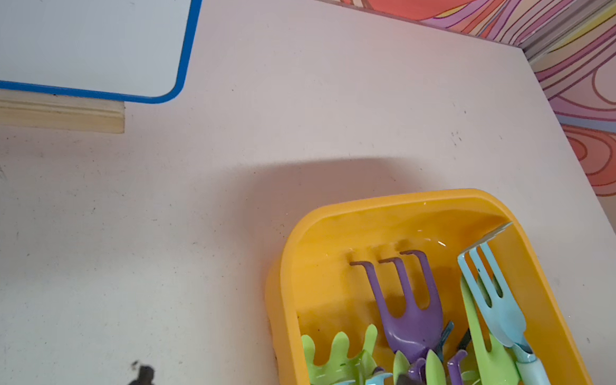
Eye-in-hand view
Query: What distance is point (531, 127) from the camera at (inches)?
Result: 24 in
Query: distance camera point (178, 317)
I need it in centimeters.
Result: 23 cm
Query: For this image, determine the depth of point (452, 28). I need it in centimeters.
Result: 64 cm
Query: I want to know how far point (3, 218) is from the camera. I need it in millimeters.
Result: 201 mm
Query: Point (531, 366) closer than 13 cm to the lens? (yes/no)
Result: No
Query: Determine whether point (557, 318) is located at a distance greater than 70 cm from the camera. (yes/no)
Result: No
